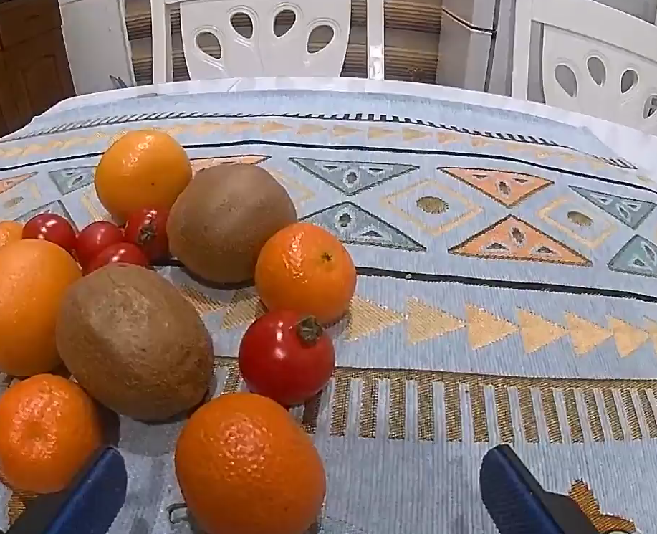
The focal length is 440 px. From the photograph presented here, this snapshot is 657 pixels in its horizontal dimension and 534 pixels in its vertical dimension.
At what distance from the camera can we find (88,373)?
0.408ft

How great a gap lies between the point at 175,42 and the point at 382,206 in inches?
23.58

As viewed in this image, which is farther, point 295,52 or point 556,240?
point 295,52

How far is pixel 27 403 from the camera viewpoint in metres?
0.11

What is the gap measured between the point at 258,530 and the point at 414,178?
0.779ft

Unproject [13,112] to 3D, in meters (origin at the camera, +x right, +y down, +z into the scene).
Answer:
(-1.083, -0.593, 1.208)

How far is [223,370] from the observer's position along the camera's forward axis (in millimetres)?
167

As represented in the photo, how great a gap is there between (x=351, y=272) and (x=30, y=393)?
12.8cm

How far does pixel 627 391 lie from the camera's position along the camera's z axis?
159 mm

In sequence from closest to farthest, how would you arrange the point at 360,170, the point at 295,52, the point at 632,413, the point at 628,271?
the point at 632,413, the point at 628,271, the point at 360,170, the point at 295,52

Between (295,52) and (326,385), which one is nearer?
(326,385)

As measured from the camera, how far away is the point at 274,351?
142mm

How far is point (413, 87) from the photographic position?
0.51 metres

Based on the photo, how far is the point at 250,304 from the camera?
196 millimetres

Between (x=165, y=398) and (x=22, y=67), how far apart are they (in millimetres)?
1686

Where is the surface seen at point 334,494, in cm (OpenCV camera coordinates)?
(0.3, 7.3, 12.9)

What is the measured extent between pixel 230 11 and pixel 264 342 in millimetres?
649

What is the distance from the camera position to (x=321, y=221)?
0.24m

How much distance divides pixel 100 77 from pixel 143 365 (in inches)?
80.48

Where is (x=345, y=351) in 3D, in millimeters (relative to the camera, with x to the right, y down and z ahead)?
(7, 34, 177)

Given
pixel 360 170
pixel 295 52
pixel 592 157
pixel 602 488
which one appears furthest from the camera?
pixel 295 52

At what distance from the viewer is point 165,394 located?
0.13m

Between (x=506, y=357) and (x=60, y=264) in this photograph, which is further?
(x=506, y=357)
